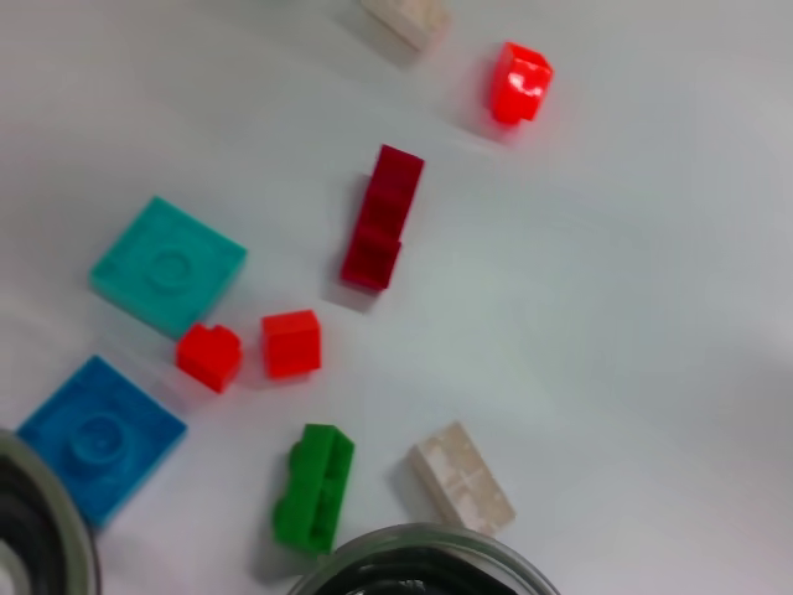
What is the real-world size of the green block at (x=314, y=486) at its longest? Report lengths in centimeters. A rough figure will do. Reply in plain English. The true length of the green block at (x=314, y=486), not its pixel size, is 3 cm.
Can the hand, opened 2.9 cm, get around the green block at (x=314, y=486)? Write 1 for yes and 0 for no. 1
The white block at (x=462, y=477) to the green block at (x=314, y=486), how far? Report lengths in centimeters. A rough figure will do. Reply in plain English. The distance separating the white block at (x=462, y=477) and the green block at (x=314, y=486) is roughly 4 cm.
